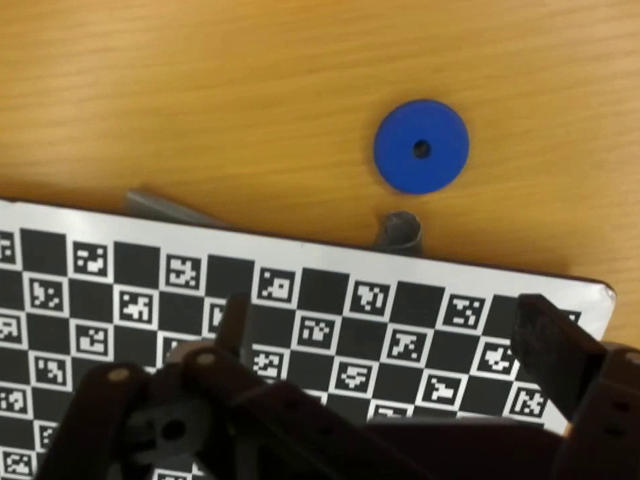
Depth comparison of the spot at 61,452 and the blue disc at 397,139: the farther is the blue disc at 397,139.
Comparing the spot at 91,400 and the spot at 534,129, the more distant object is the spot at 534,129.
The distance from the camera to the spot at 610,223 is 0.22 meters.
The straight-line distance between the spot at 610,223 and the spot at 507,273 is 0.06 meters.
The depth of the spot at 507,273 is 0.21 meters.
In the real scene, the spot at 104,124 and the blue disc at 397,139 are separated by 0.13 meters, point to point.
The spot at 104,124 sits 0.21 meters from the camera.
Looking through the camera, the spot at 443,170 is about 0.20 meters away.
